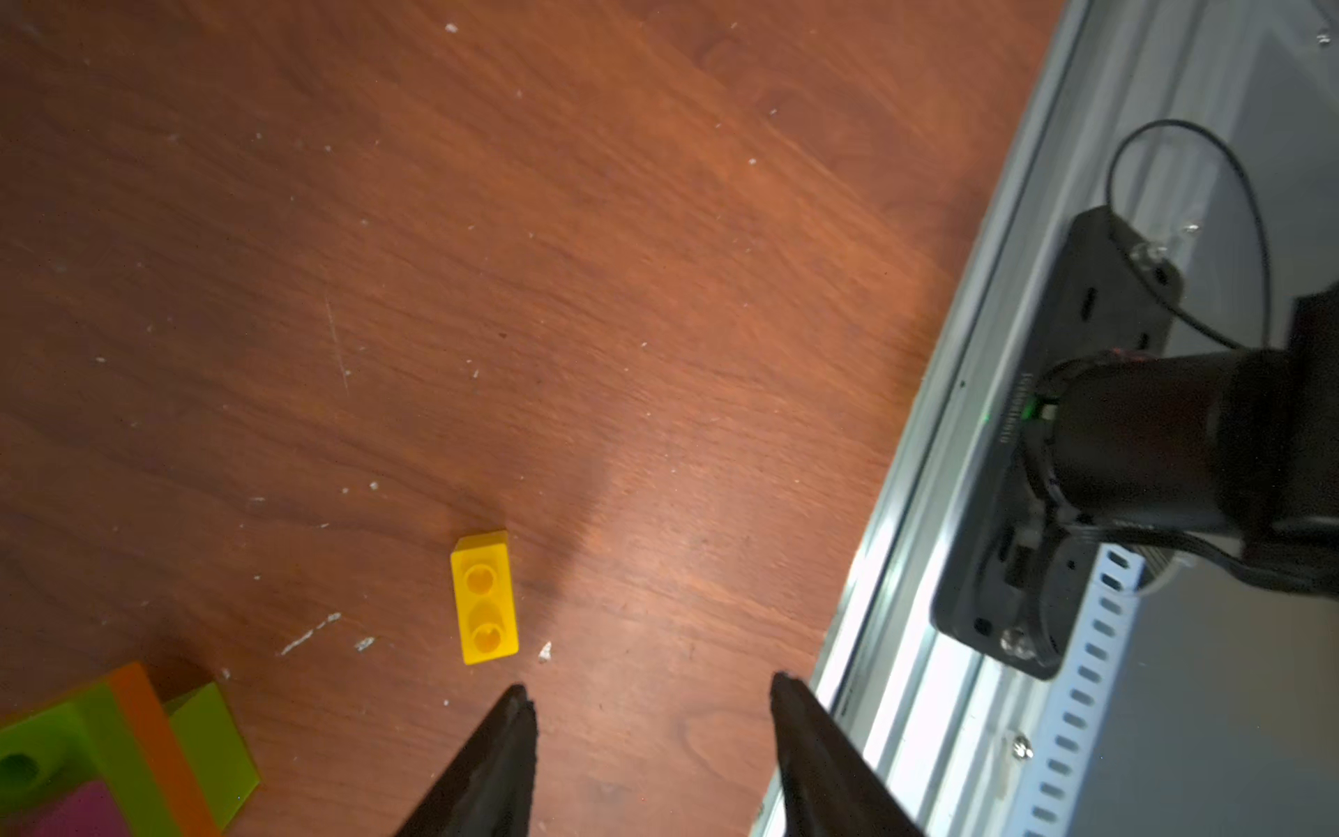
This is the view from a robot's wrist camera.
How much distance separates the camera from the small yellow lego brick?
around 5.5 inches
What's the minimum gripper opening that fits around the small yellow lego brick?
around 0.6 inches
